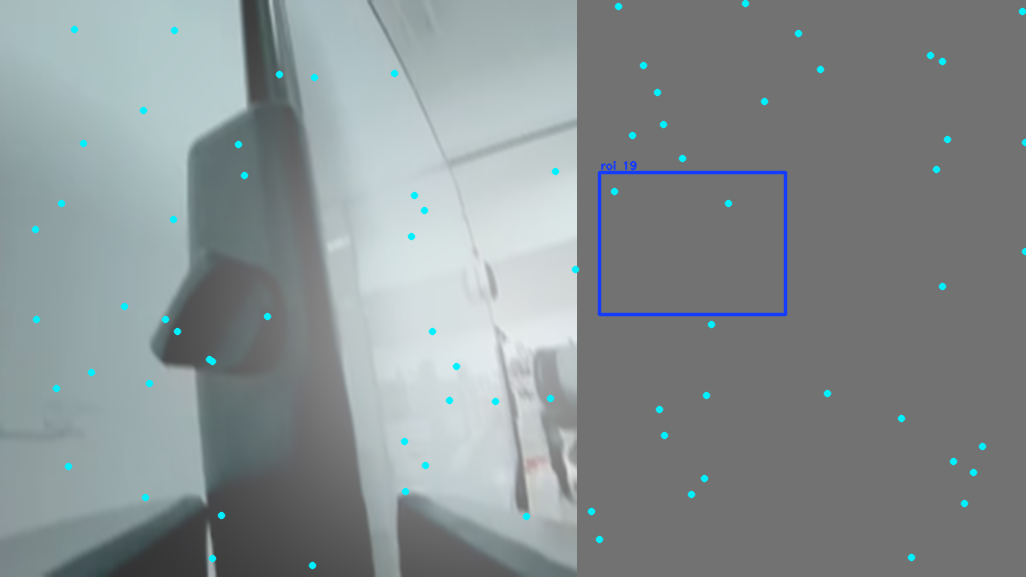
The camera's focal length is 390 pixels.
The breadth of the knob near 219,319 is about three centimetres.
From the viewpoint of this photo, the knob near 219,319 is nine centimetres away.
